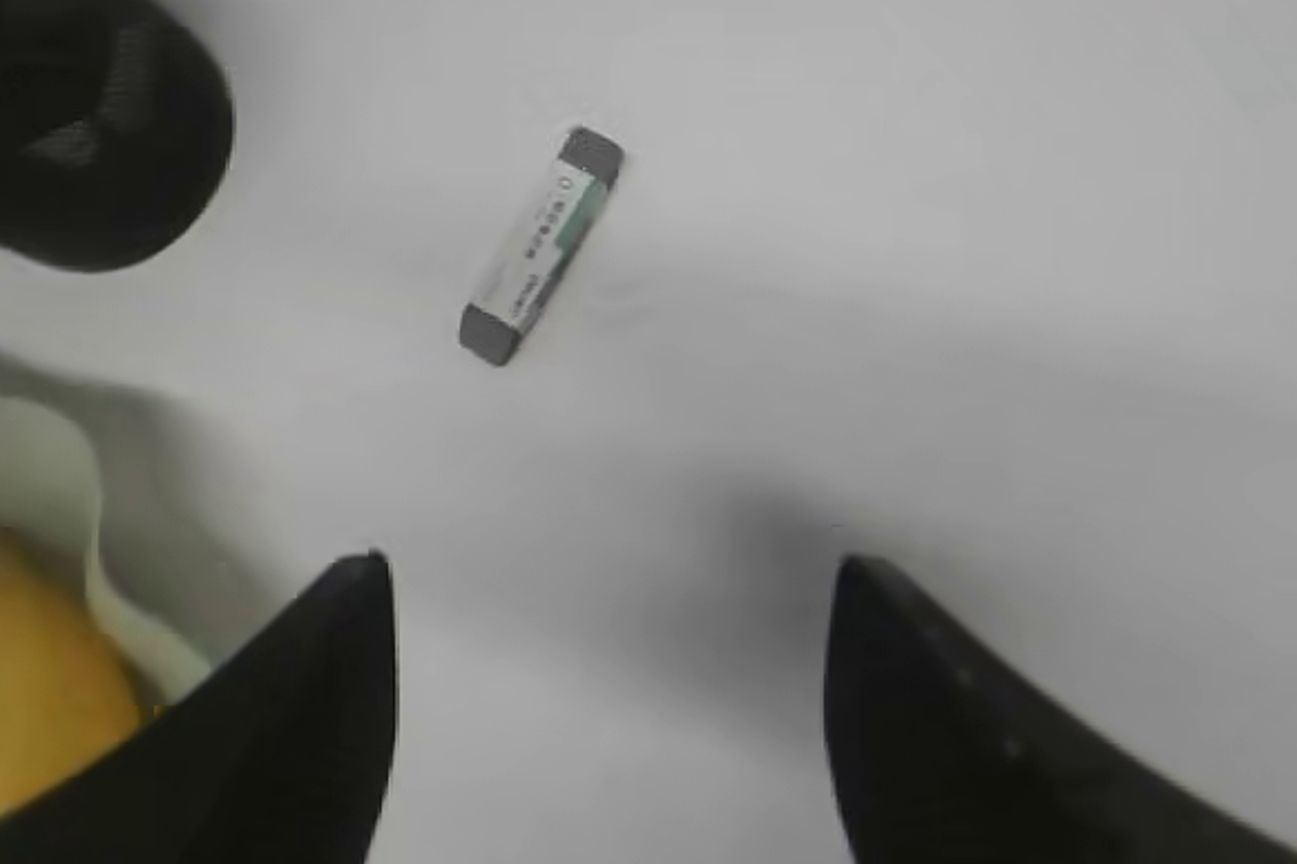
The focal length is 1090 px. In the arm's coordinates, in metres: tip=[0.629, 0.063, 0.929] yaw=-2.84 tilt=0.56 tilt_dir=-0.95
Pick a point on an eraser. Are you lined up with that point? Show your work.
Eraser: pixel (541, 248)
Where the gripper would land: (716, 573)
Gap right in the image ≈ -0.043 m
Gap up in the image ≈ 0.083 m
Image right, in the arm's axes = (cos(yaw), sin(yaw)) = (cos(-2.84), sin(-2.84)) = (-0.955, -0.297)
Image up, in the arm's axes = (-sin(yaw), cos(yaw)) = (0.297, -0.955)
Move = gap right × image right + gap up × image up = -0.043 × (-0.955, -0.297) + 0.083 × (0.297, -0.955) = (0.066, -0.066) m
Goal = tip + move = (0.629, 0.063) + (0.066, -0.066) = (0.695, -0.003) m
Length of the move = √(0.066² + (-0.066)²) = 0.093 m
Lined up (within 0.02 m)? 0.093 ≥ 0.02, so no
